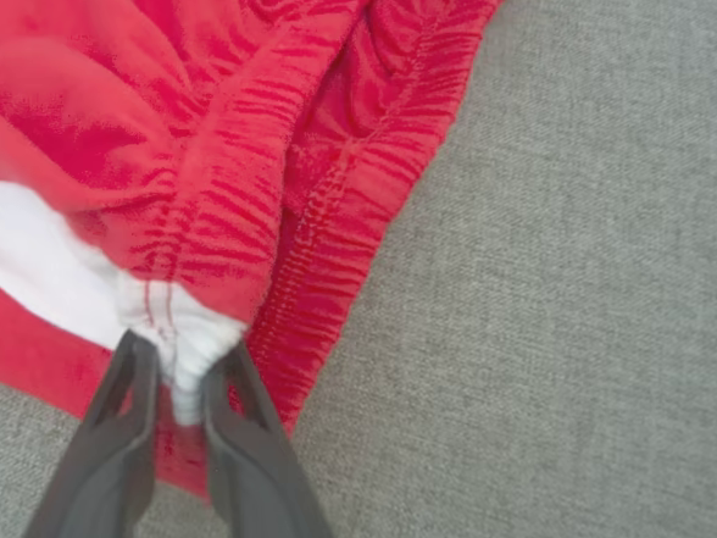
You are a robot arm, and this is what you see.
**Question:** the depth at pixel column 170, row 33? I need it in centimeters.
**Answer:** Pixel column 170, row 33 sits about 13.8 cm away.

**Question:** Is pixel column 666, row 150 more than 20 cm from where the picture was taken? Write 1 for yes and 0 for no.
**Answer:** 0

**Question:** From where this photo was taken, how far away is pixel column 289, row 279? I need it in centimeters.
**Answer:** Depth: 12.4 cm.

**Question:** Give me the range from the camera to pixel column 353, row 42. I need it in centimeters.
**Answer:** Pixel column 353, row 42 sits about 14.9 cm away.

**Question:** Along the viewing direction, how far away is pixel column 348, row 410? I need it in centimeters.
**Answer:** The depth is 12.7 cm.

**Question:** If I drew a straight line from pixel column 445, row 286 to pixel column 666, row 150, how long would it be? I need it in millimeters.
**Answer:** Around 66 mm.

